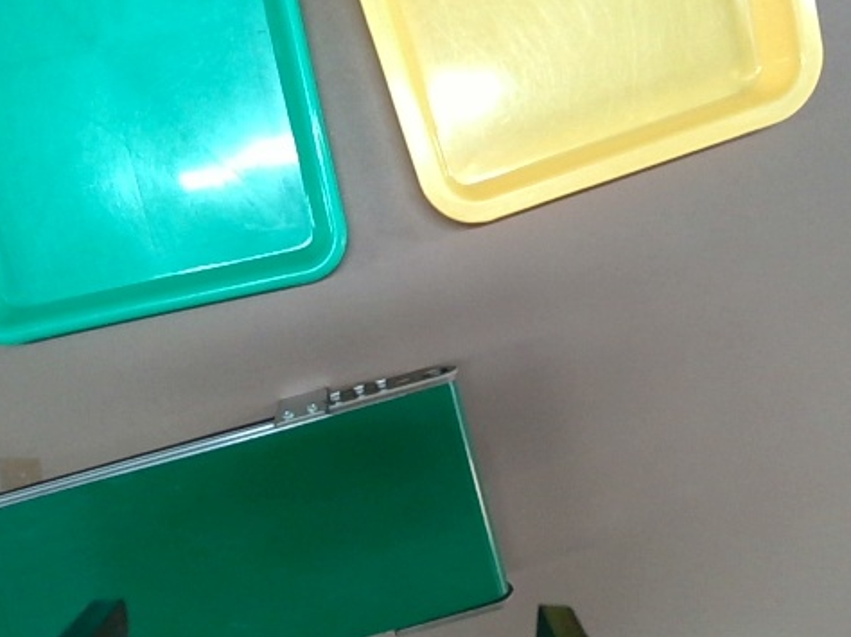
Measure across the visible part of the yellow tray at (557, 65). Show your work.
True size: about 27.0 cm
Edges: (386, 78), (815, 78)
Size in pixels = 815 - 386 = 429 px
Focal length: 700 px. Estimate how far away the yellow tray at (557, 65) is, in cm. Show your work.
Distance = focal length * true size / size in pixels = 700 * 27.0 / 429 = 44.1 cm
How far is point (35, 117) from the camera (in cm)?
43.8
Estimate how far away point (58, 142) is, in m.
0.442
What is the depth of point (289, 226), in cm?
46.1
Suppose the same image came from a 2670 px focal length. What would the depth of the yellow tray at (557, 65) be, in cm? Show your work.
Distance = focal length * true size / size in pixels = 2670 * 27.0 / 429 = 168.0 cm
